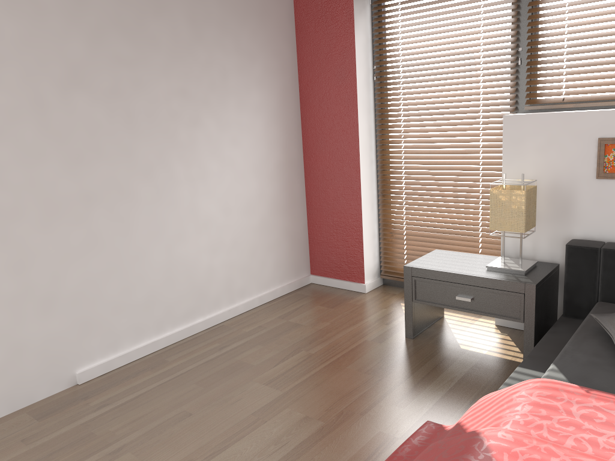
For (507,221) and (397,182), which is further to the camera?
(397,182)

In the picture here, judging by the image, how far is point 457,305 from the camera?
2779mm

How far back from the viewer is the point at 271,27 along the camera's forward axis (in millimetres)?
3563

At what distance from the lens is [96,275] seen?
2.74 m

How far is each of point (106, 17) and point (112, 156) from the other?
2.27 feet

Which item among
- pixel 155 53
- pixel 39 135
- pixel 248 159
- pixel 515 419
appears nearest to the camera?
pixel 515 419

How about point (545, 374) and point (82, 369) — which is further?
point (82, 369)

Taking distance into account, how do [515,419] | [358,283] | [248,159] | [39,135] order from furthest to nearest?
[358,283] > [248,159] > [39,135] > [515,419]

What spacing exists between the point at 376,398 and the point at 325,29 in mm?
2427

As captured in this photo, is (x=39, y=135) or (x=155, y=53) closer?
(x=39, y=135)

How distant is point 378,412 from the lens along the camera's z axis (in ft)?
7.50

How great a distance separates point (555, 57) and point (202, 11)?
6.63 ft

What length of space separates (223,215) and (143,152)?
2.26ft

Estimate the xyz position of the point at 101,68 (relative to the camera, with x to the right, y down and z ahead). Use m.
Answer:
(-1.03, -0.81, 2.66)

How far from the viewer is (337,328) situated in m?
3.21

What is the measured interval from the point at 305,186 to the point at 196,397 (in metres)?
1.91

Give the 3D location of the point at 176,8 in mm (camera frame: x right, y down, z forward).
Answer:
(-729, -1243, 2974)

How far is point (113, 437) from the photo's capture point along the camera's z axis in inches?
87.6

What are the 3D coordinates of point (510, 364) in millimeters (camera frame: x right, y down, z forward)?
(1002, 663, 2632)

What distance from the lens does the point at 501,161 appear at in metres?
3.21

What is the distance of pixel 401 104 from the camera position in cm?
361

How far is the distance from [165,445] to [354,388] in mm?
875

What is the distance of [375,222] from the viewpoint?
12.6ft
